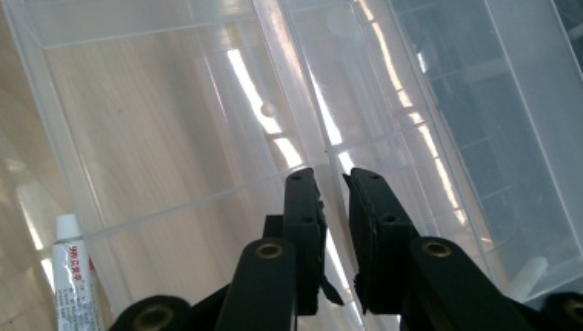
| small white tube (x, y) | <73, 288> |
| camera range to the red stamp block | not in this picture |
